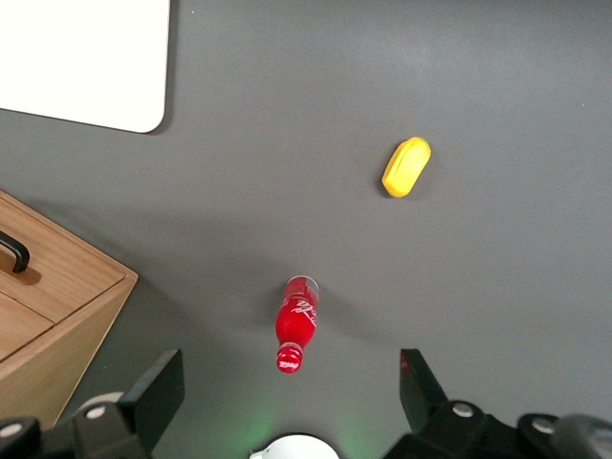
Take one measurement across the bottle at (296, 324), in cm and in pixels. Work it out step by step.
Actual size: about 4.9 cm
Edge pixels: (276, 320), (314, 329)
Size in the image = sqrt((314 - 276)^2 + (329 - 320)^2) = 39 px
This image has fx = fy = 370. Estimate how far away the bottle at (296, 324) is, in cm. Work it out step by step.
Distance = focal length * actual size / size in the image = 370 * 4.9 / 39 = 46.5 cm
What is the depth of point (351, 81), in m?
0.49
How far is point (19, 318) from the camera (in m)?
0.40
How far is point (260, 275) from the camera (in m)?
0.57
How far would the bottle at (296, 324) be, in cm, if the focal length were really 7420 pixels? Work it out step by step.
Distance = focal length * actual size / size in the image = 7420 * 4.9 / 39 = 932.3 cm
